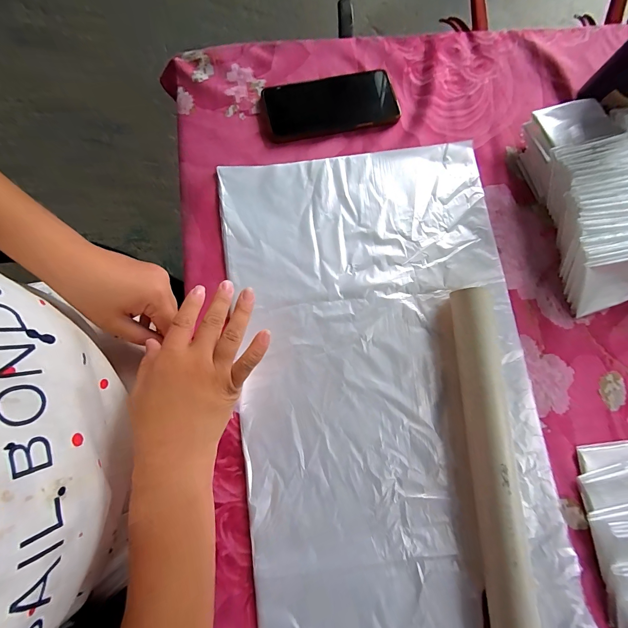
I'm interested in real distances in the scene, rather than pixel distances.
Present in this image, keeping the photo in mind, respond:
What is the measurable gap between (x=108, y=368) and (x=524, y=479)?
1.348 ft

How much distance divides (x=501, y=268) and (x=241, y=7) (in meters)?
1.388

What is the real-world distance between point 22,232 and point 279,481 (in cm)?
30.9

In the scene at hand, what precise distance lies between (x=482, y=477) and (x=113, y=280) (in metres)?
0.371

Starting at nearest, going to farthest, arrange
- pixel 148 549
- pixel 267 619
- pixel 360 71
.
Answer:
pixel 148 549, pixel 267 619, pixel 360 71

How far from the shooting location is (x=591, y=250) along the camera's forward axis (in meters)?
0.310

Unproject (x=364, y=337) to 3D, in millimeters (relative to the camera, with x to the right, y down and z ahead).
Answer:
(55, 25, 329)

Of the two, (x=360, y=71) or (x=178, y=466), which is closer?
(x=178, y=466)

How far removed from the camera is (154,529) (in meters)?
0.202

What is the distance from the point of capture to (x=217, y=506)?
29.9cm

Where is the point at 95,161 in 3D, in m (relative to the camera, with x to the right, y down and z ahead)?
(-0.733, -0.512, 1.026)

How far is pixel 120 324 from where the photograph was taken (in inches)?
10.46

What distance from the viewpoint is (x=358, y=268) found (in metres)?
0.344

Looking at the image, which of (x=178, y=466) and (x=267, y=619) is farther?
(x=267, y=619)

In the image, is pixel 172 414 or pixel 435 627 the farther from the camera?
pixel 435 627

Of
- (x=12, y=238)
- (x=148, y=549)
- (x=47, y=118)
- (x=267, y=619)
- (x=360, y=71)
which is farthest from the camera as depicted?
(x=47, y=118)

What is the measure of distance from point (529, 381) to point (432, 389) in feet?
0.345

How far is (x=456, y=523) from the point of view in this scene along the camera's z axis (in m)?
0.299

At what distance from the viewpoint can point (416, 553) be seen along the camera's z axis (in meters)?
0.291

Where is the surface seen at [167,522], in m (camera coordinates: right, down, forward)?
(-0.098, 0.139, 0.204)

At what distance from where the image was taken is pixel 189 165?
37.3cm

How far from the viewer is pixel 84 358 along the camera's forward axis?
0.748 feet

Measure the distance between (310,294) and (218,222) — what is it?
137mm
